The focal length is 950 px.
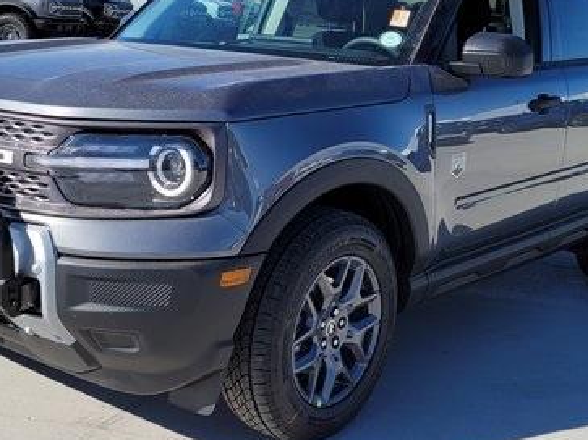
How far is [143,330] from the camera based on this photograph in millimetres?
2807

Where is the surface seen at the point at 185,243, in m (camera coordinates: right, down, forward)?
(-0.32, 0.07, 2.77)

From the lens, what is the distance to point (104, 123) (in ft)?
9.10

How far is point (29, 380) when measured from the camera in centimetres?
378

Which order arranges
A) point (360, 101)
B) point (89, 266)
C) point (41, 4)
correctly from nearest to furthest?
point (89, 266)
point (360, 101)
point (41, 4)

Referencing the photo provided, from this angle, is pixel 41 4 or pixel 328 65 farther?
pixel 41 4

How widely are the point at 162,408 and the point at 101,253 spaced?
3.67 ft

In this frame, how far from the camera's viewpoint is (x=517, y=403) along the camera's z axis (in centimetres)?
396

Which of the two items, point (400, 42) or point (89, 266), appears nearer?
point (89, 266)

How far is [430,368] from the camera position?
14.0 ft

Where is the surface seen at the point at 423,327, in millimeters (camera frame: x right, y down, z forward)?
(647, 537, 4810)

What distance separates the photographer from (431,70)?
12.2 ft

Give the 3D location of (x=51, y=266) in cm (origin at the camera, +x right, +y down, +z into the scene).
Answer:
(-71, 14, 276)

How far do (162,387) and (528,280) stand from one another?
336 cm

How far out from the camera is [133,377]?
2.95 m

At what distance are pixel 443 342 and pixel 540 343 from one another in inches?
19.1

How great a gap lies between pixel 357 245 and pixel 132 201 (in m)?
0.92

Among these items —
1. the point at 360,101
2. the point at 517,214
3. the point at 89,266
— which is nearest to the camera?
the point at 89,266

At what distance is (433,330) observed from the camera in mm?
4769

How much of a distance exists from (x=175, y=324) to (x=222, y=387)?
43cm

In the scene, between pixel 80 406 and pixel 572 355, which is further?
pixel 572 355

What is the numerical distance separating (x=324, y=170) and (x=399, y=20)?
1032mm

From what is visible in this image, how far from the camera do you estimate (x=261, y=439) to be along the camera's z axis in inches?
138
